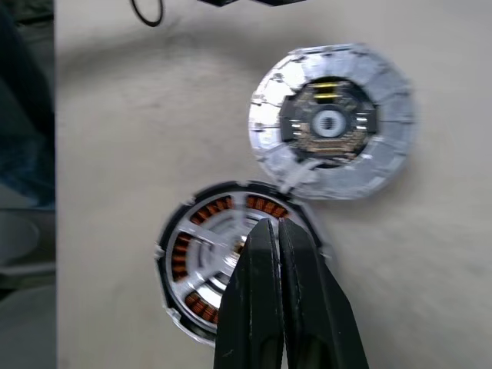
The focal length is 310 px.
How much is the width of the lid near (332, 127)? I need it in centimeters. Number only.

8.2

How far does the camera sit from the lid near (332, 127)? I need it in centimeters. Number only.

15.7

